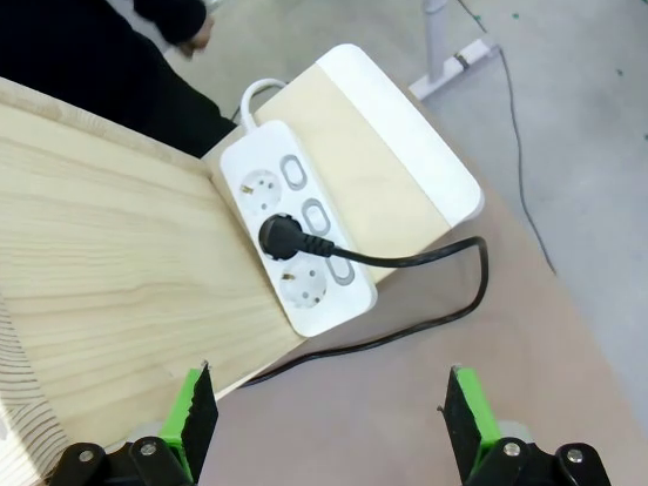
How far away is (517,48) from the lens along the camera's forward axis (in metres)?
1.263

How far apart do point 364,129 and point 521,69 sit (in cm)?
119.8

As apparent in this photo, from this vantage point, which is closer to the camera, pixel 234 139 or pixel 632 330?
pixel 234 139

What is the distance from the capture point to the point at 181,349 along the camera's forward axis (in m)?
0.193

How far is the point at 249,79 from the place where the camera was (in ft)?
5.073

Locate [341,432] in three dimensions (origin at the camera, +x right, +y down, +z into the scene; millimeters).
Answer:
(18, 194, 406)

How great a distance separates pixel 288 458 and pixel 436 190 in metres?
0.315

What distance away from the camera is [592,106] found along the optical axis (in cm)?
118.3

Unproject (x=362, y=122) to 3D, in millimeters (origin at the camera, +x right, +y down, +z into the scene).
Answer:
(34, -108, 368)

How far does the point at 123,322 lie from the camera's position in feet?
0.556

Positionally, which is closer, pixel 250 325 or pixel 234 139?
pixel 250 325

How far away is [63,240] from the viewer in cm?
16.5

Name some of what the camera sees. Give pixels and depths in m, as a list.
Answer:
- white power strip (315, 187): 0.333 m

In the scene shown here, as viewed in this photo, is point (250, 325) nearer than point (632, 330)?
Yes

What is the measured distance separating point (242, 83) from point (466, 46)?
84.7cm

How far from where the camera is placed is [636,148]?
1.131m

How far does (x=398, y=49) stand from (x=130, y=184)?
4.561ft

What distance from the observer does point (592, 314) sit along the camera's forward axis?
114.9 centimetres
